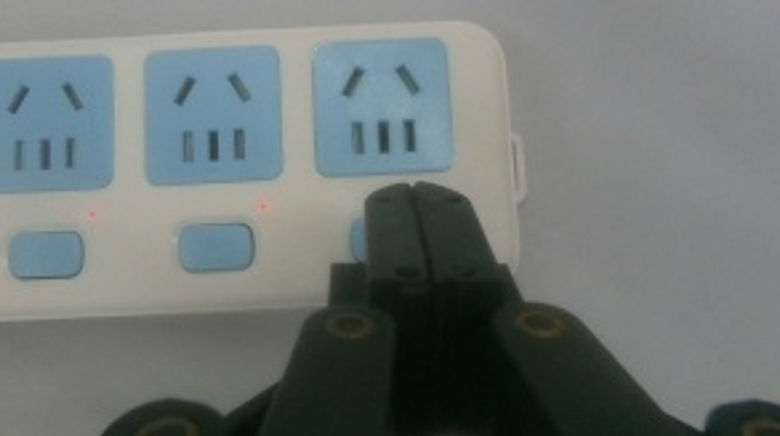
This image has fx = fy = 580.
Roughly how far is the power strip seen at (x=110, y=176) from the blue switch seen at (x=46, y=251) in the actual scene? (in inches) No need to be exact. 1in or so.
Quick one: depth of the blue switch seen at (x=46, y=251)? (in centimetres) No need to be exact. It's about 14cm away.
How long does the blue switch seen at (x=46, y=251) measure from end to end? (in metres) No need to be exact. I'd say 0.02m.
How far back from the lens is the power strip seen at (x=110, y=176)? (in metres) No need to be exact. I'd estimate 0.14m.
